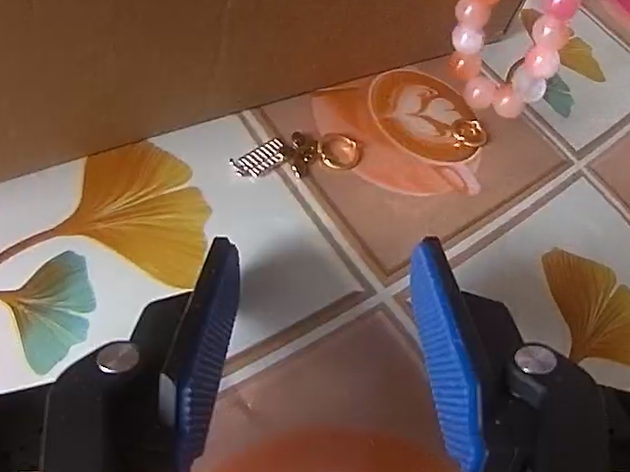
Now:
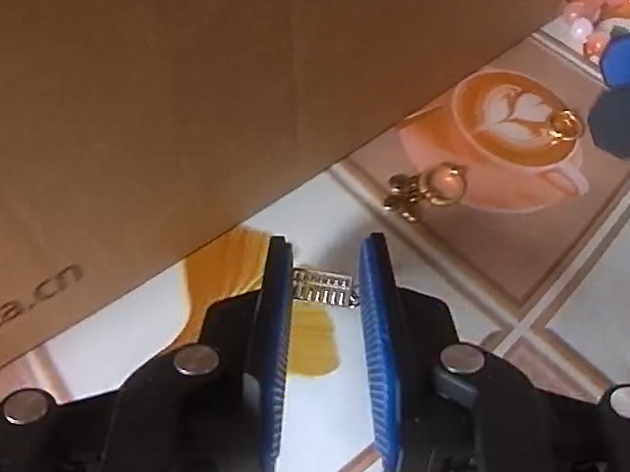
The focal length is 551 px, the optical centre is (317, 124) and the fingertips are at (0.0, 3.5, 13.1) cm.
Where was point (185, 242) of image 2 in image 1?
[90, 139]
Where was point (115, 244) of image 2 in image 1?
[27, 117]
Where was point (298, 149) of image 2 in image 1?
[214, 77]
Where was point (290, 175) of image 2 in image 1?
[201, 102]
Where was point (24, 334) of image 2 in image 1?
out of view
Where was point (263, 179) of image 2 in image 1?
[175, 98]
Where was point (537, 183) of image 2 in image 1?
[429, 173]
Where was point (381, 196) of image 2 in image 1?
[279, 145]
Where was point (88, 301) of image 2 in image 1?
out of view
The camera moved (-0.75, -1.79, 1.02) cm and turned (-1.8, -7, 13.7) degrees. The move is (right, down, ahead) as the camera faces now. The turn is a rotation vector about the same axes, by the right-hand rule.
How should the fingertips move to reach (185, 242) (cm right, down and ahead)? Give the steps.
Match in image 1: (90, 139)
Lens distortion: significant, but it mostly cancels in the depth
Corrected for the turn = (90, 139) rotated by (1.8, 7, -13.7) degrees = (172, 165)
Disparity in y = 165 - 242 = -77 px
Pixels from centre = 165 - 124 = 41 px
Depth = (focal length * move down - pixels from centre * move ahead) / disparity = (551 * (-1.79) - 41 * 1.02) / (-77) = (-986.29 - 41.82) / (-77) = -1028.11 / (-77) = 13.4 cm
Right of the camera: about -3.4 cm
Down from the camera: about 3.0 cm
From the fingertips = (right, down, depth) - fingertips = (-3.4, 3.0, 13.4) - (0.0, 3.5, 13.1) = (-3.4, -0.5, 0.3) cm
Between the fingers? maybe
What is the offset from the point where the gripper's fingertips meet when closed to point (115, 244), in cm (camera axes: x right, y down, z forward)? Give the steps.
Match in image 1: (27, 117)
Lens distortion: significant, but it mostly cancels in the depth
Corrected for the turn = (27, 117) rotated by (1.8, 7, -13.7) degrees = (112, 158)
Disparity in y = 158 - 244 = -86 px
Pixels from centre = 158 - 124 = 34 px
Depth = (focal length * move down - pixels from centre * move ahead) / disparity = (551 * (-1.79) - 34 * 1.02) / (-86) = (-986.29 - 34.68) / (-86) = -1020.97 / (-86) = 11.9 cm
Right of the camera: about -4.7 cm
Down from the camera: about 2.8 cm
From the fingertips = (right, down, depth) - fingertips = (-4.7, 2.8, 11.9) - (0.0, 3.5, 13.1) = (-4.7, -0.7, -1.2) cm
Between the fingers? maybe
